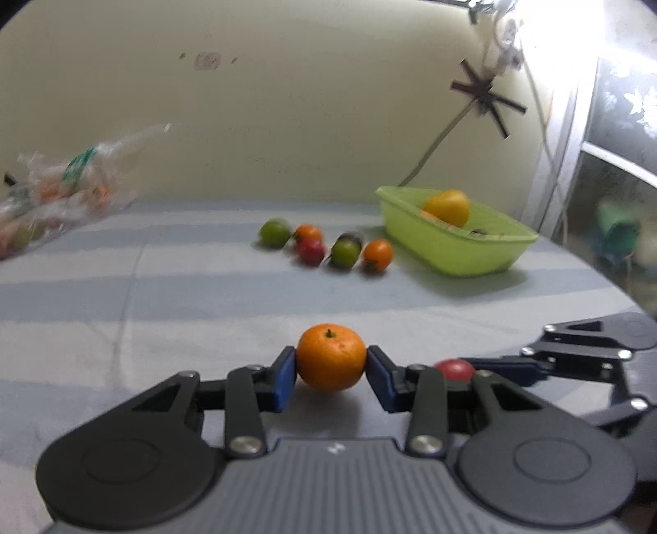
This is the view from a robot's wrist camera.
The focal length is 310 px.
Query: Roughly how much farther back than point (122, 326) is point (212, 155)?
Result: Point (212, 155) sits 9.0in further back.
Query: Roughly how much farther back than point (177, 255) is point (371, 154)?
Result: Point (371, 154) sits 8.6in further back.
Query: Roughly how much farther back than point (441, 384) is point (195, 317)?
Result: Point (195, 317) sits 4.2in further back.
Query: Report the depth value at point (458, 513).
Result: It's roughly 1.4in from the lens.
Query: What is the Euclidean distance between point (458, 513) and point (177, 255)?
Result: Approximately 11.6in.
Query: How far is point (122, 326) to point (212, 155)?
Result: Straight line: 12.6in.
